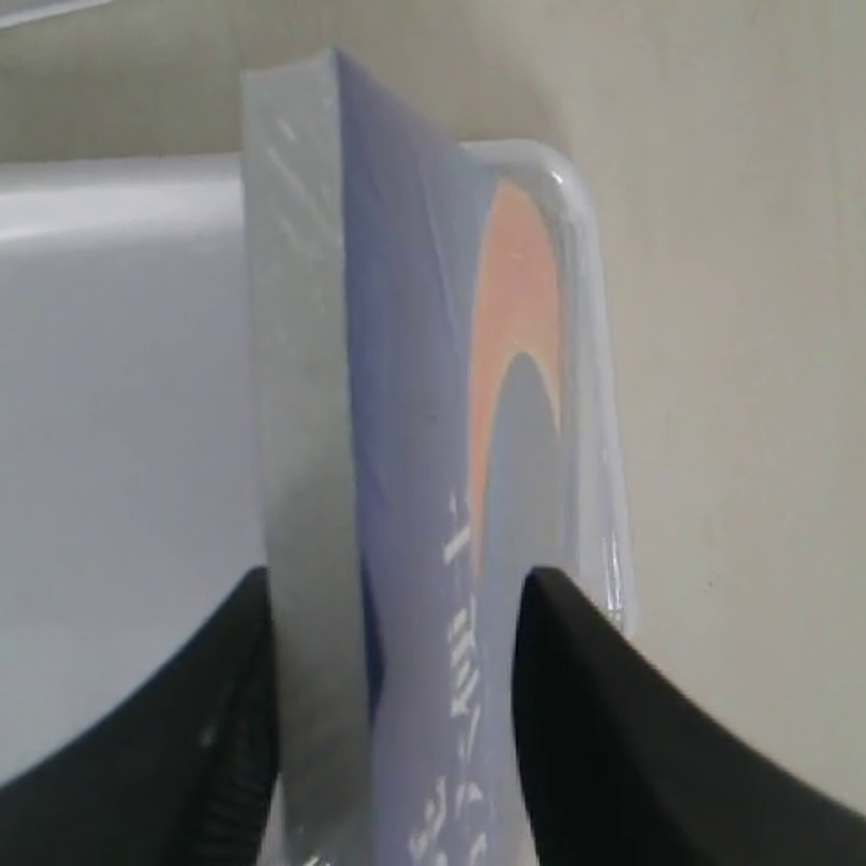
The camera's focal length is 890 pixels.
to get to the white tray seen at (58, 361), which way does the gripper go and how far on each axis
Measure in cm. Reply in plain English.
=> 8.2cm left, 0.6cm up and 9.9cm forward to reach the white tray seen at (58, 361).
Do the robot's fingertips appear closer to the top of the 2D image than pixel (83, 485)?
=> No.
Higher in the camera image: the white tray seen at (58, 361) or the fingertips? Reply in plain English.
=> In the camera image, the white tray seen at (58, 361) appears higher than the fingertips.
